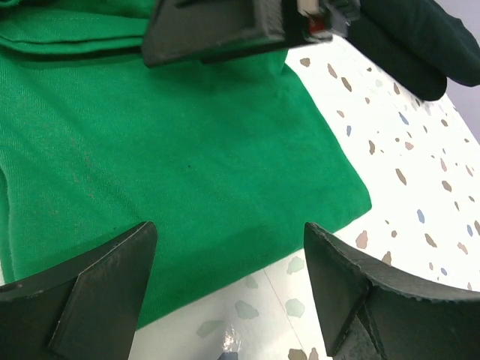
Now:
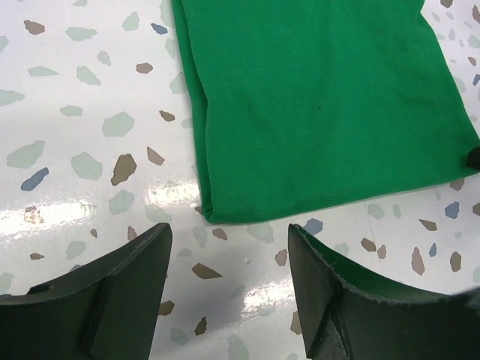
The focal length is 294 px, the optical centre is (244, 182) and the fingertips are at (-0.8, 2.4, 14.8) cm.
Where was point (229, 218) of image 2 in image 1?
out of view
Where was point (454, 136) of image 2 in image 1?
[341, 178]
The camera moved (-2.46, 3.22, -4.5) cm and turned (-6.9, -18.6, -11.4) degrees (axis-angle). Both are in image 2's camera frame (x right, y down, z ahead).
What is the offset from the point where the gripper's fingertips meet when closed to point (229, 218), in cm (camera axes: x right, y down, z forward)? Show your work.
Match in image 1: out of view, so can't triangulate
Depth ≈ 17.7 cm
Right of the camera = (x - centre x) × depth / focal length = (229 - 244) × 17.7 / 294 = -0.9 cm
Down from the camera = (y - centre y) × depth / focal length = (218 - 182) × 17.7 / 294 = 2.2 cm
From the fingertips = (right, down, depth) - fingertips = (-0.9, 2.2, 17.7) - (-0.8, 2.4, 14.8) = (-0.1, -0.2, 2.9) cm
Between the fingers? no
